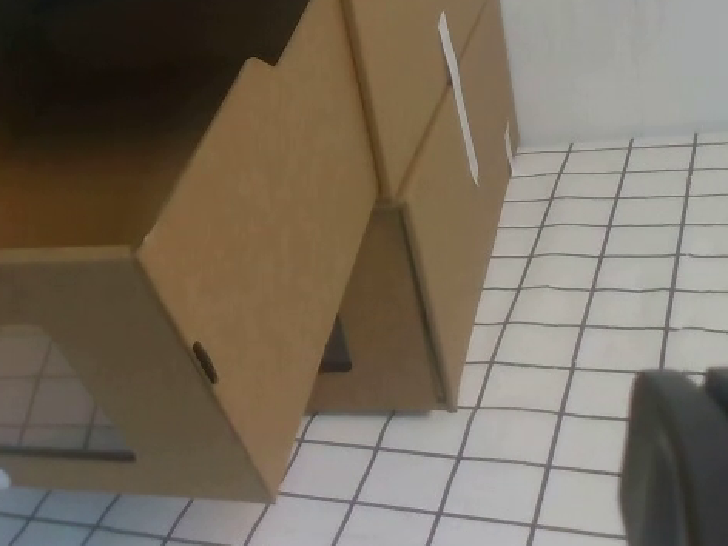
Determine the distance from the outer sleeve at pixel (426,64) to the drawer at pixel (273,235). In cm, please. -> 21.2 cm
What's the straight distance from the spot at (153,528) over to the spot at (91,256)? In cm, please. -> 28.2 cm
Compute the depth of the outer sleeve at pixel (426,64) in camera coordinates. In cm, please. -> 51.5 cm
